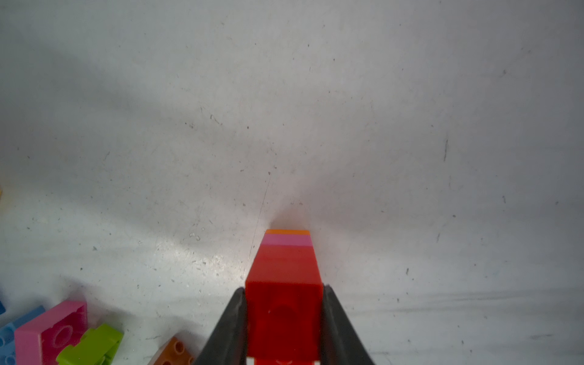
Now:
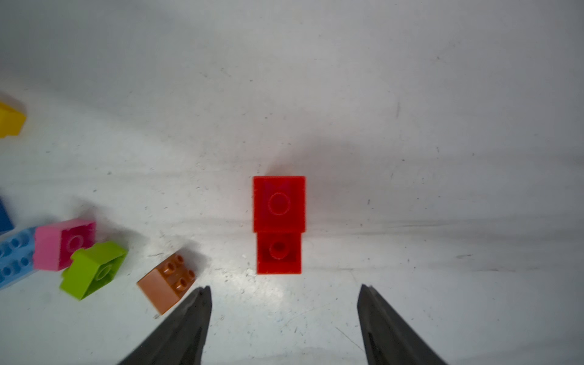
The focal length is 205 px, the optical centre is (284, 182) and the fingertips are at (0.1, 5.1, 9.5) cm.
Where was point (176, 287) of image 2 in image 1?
out of view
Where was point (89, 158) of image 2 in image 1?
[71, 233]
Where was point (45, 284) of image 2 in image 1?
out of view
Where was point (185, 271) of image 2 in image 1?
[187, 359]
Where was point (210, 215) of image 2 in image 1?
[210, 292]
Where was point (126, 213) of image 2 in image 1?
[117, 293]
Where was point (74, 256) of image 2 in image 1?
[59, 359]
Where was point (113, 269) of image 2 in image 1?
[110, 356]
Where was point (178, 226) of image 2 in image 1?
[175, 306]
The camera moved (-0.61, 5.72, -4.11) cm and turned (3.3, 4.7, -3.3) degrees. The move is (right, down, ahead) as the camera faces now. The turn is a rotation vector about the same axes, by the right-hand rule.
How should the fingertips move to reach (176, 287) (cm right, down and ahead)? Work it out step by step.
In image 1: out of view, so can't triangulate
Estimated depth ~ 16.4 cm
Right of the camera ~ -8.7 cm
Down from the camera ~ 7.8 cm
From the fingertips = (right, down, depth) - fingertips = (-8.7, 7.8, 16.4) - (0.1, 5.1, 9.5) = (-8.8, 2.7, 6.9) cm
Between the fingers? no
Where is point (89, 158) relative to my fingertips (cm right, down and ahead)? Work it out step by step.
In image 1: (71, 233)
Lens distortion: small
Without the rotation = (71, 233) rotated by (-3.3, -4.7, 3.3) degrees = (25, 237)
Disparity in y = 237 - 158 = 79 px
Pixels from centre = 237 - 182 = 55 px
Depth = (focal length * move down - pixels from centre * move ahead) / disparity = (205 * 5.72 - 55 * (-4.11)) / 79 = (1172.6 - (-226.05)) / 79 = 1398.65 / 79 = 17.7 cm
Right of the camera ~ -16.9 cm
Down from the camera ~ -1.9 cm
From the fingertips = (right, down, depth) - fingertips = (-16.9, -1.9, 17.7) - (0.1, 5.1, 9.5) = (-17.0, -7.0, 8.2) cm
Between the fingers? no
